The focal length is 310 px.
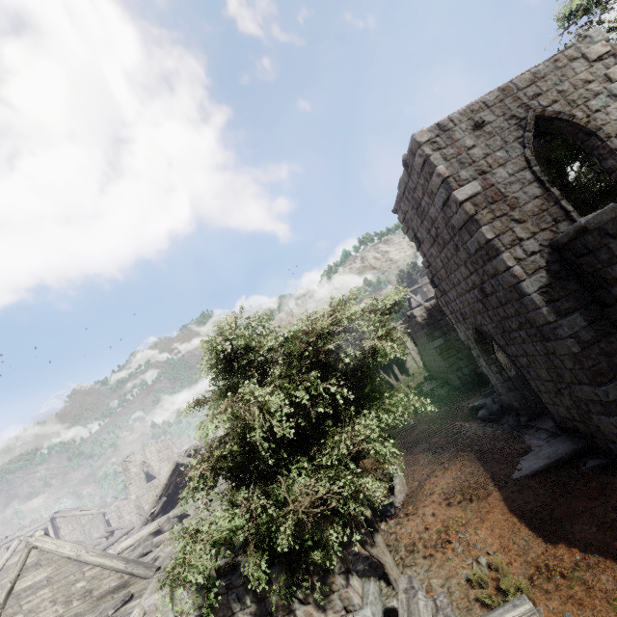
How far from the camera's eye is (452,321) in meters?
13.3

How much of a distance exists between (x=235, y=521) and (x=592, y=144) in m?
12.2

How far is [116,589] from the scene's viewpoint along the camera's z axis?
11047mm

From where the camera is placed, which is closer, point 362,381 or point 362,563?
point 362,381

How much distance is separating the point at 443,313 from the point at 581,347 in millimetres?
11038

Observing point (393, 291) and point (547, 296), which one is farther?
point (393, 291)

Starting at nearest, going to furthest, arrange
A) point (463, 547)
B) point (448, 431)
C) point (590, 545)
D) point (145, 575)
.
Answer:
point (590, 545)
point (463, 547)
point (145, 575)
point (448, 431)

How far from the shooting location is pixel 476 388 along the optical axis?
1692cm

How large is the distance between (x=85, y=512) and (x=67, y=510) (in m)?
5.44

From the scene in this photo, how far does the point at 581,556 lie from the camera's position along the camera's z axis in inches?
245

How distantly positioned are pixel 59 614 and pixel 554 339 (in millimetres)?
18866

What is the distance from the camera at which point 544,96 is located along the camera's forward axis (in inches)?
336

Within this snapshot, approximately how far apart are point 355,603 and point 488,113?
1230cm

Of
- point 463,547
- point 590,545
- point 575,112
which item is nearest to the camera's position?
point 590,545

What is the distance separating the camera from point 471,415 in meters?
14.5

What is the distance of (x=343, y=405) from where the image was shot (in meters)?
7.51

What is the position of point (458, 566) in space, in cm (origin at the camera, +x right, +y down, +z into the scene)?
(352, 605, 724)

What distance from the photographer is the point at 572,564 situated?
244 inches

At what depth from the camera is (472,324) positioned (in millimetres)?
11438

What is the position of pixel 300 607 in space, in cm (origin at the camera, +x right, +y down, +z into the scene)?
(-17, 603, 621)

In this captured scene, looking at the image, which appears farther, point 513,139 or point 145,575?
point 145,575

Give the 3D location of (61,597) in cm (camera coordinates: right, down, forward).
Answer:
(-912, 1065, 1138)

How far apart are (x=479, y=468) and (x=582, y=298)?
5904mm
